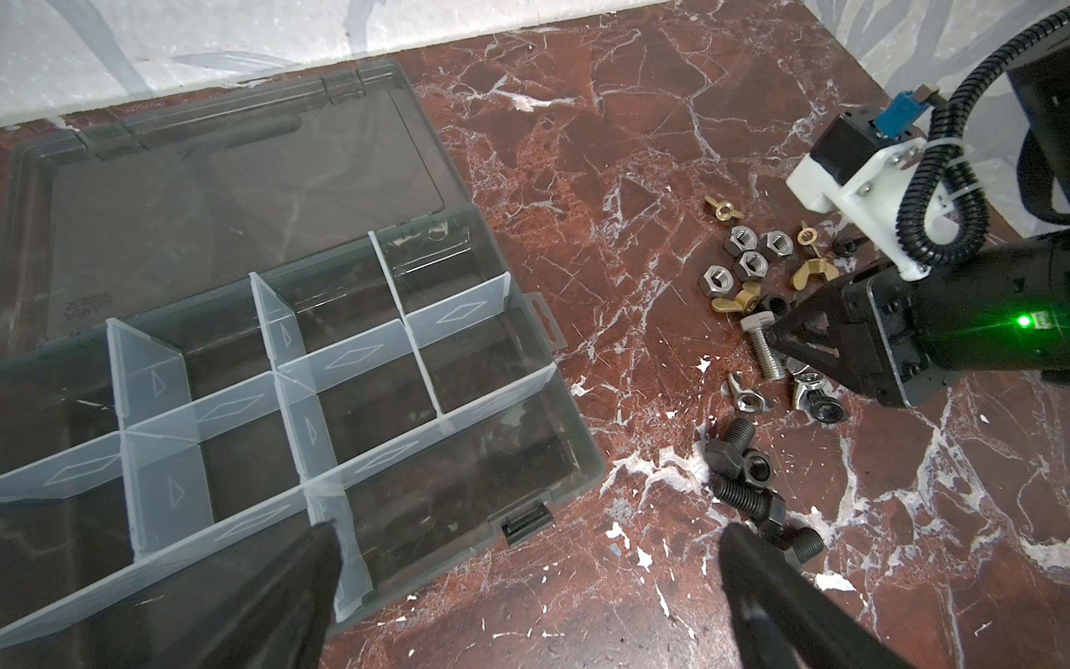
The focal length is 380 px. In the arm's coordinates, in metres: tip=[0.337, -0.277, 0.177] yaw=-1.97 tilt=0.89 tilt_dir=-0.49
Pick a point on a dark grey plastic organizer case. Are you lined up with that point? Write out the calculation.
Dark grey plastic organizer case: at (564, 406)
Where the gripper would land, going straight down: (504, 530)
Offset right in the image ~ 0.036 m
Offset up in the image ~ 0.065 m
Image right, in the arm's axes = (cos(yaw), sin(yaw)) = (cos(-1.97), sin(-1.97)) = (-0.389, -0.921)
Image up, in the arm's axes = (-sin(yaw), cos(yaw)) = (0.921, -0.389)
Move = offset right * image right + offset up * image up = 0.036 * (-0.389, -0.921) + 0.065 * (0.921, -0.389) = (0.046, -0.058) m
New position = tip + move = (0.337, -0.277) + (0.046, -0.058) = (0.383, -0.335) m
Length of the move = sqrt(0.046**2 + (-0.058)**2) = 0.074 m
Lined up (within 0.02 m)? 0.074 >= 0.02, so no
